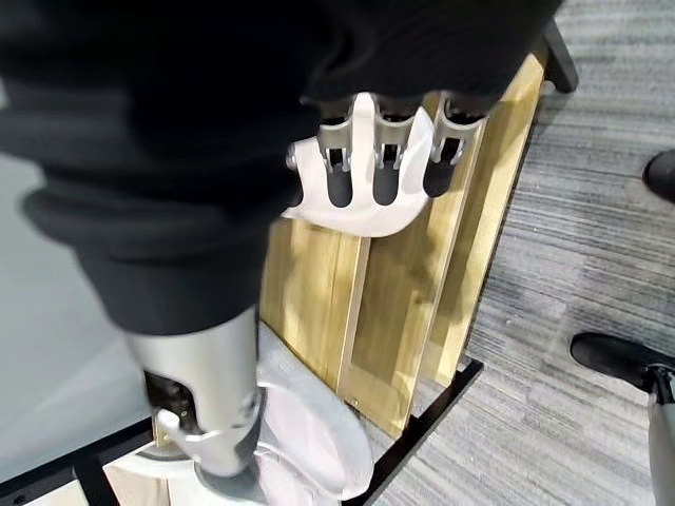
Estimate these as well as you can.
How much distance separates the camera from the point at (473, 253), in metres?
About 0.530 metres.
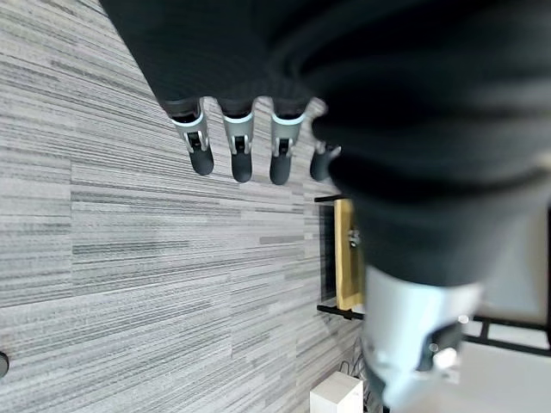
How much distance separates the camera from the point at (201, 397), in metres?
About 0.768 metres.
